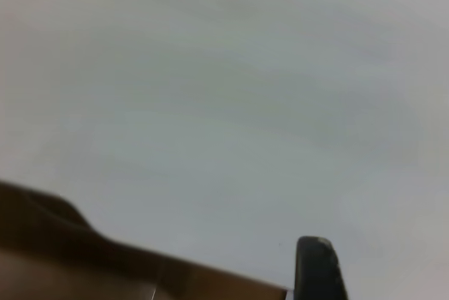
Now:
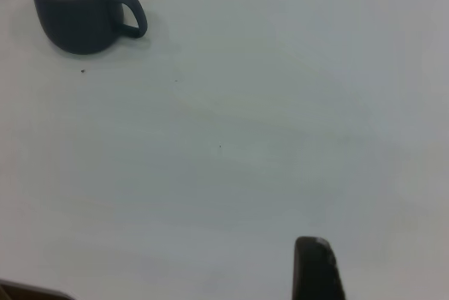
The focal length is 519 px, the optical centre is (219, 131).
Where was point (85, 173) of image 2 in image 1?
[80, 74]
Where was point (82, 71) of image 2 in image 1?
out of view
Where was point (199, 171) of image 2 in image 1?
[201, 79]
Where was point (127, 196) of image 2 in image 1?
[125, 101]
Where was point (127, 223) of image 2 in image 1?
[125, 129]
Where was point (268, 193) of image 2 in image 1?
[273, 105]
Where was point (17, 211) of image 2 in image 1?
[11, 110]
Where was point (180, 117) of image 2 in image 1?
[183, 17]
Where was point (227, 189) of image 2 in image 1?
[230, 98]
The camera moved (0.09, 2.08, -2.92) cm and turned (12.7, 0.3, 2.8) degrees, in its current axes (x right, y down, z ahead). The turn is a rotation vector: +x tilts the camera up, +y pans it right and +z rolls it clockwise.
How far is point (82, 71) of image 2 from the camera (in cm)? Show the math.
Same point in image 1: out of view, so can't triangulate
Estimated depth: about 59.7 cm
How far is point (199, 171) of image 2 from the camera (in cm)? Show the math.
Same point in image 1: (201, 79)
Lens distortion: small
With the camera's turn undone = (201, 79) rotated by (-12.7, -0.3, -2.8) degrees = (199, 195)
Disparity in y = 195 - 171 = 24 px
Pixels from centre = 195 - 131 = 64 px
Depth = (focal length * move down - pixels from centre * move ahead) / disparity = (519 * 2.08 - 64 * (-2.92)) / 24 = (1079.52 - (-186.88)) / 24 = 1266.4 / 24 = 52.8 cm
